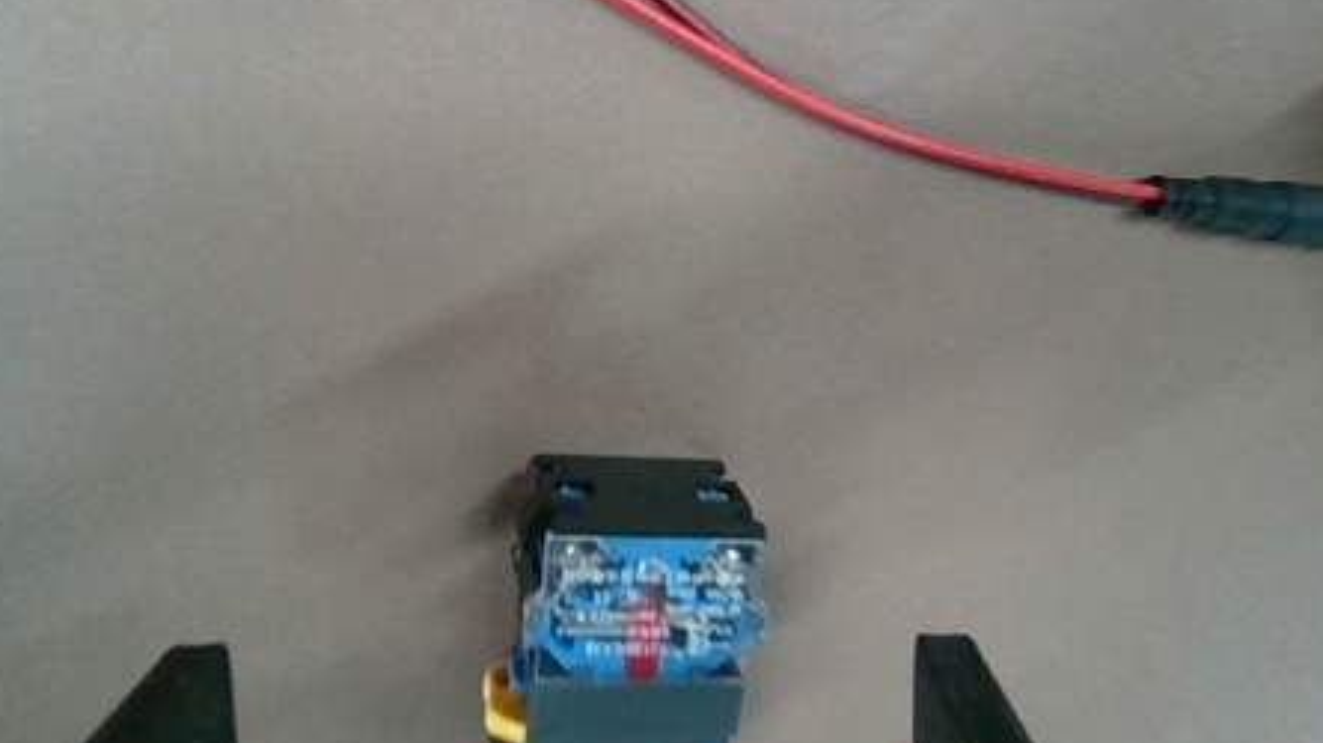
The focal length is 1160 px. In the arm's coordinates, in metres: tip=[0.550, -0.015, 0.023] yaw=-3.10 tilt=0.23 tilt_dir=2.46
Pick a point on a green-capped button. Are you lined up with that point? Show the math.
Green-capped button: pixel (631, 649)
Where the gripper would land: (577, 640)
Error right in the picture ≈ 0.008 m
Error up in the picture ≈ -0.002 m
Picture right, in the arm's axes = (cos(yaw), sin(yaw)) = (cos(-3.10), sin(-3.10)) = (-0.999, -0.042)
Picture up, in the arm's axes = (-sin(yaw), cos(yaw)) = (0.042, -0.999)
Move = error right × picture right + error up × picture up = 0.008 × (-0.999, -0.042) + (-0.002) × (0.042, -0.999) = (-0.008, 0.002) m
New position = tip + move = (0.550, -0.015) + (-0.008, 0.002) = (0.542, -0.013) m
Distance to move = √((-0.008)² + 0.002²) = 0.008 m
Lined up (within 0.02 m)? 0.008 < 0.02, so yes
